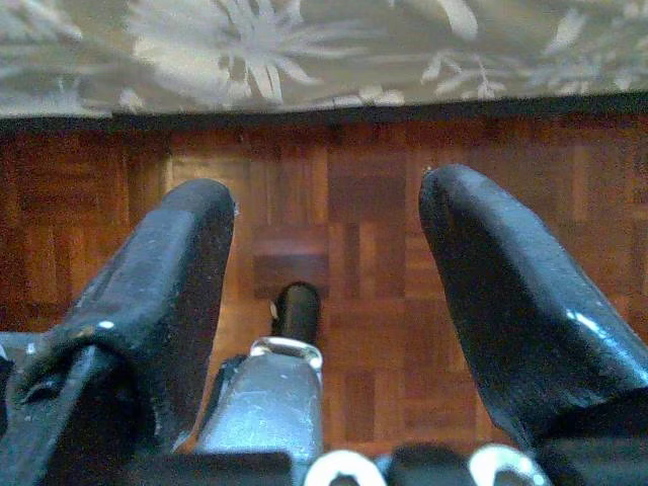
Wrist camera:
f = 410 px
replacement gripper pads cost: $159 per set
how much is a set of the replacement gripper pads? a set of replacement gripper pads costs $159.
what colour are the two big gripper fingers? black
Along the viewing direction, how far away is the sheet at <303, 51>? approx. 37.8 centimeters
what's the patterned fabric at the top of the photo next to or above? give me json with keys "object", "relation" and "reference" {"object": "patterned fabric", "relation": "above", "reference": "floor"}
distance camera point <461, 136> approx. 66.3 centimeters
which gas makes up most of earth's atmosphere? nitrogen
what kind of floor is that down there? brown wooden parquet
